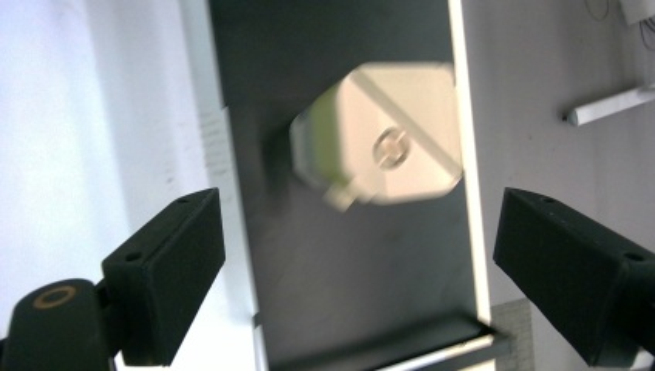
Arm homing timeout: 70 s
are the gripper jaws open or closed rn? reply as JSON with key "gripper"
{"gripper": "open"}

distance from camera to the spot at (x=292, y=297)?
24.9 centimeters

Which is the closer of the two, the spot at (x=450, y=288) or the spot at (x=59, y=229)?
the spot at (x=450, y=288)

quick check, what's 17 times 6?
17 times 6 is 102.

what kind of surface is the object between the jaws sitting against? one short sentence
It's against a dark, flat panel with pale edges.

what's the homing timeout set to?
70 s

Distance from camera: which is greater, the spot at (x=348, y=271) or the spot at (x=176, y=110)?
the spot at (x=176, y=110)

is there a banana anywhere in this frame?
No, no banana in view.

